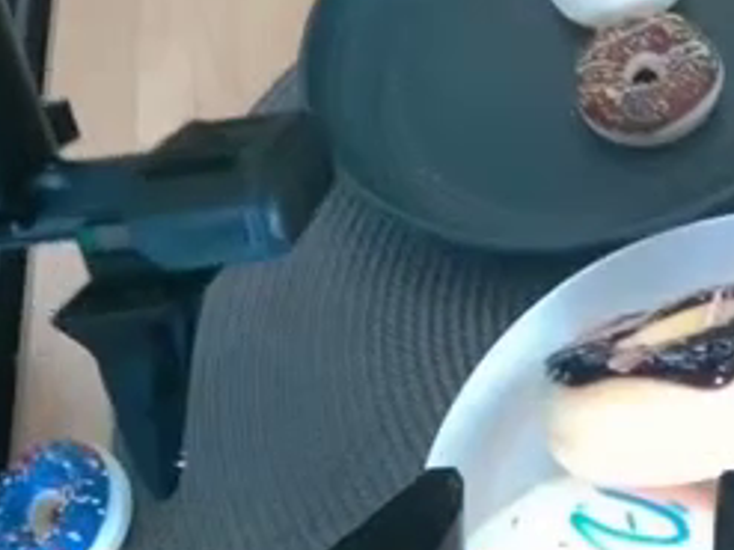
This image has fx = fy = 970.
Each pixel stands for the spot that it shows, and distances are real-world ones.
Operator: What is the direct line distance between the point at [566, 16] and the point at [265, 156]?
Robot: 177 millimeters.
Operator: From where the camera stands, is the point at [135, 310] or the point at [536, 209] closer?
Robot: The point at [135, 310].
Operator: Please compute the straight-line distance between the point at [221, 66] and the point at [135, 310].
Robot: 206 millimeters.
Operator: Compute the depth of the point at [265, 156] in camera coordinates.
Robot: 210 millimeters.
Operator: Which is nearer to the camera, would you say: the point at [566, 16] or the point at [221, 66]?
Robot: The point at [566, 16].
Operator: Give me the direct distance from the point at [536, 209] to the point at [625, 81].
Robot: 50 millimeters.
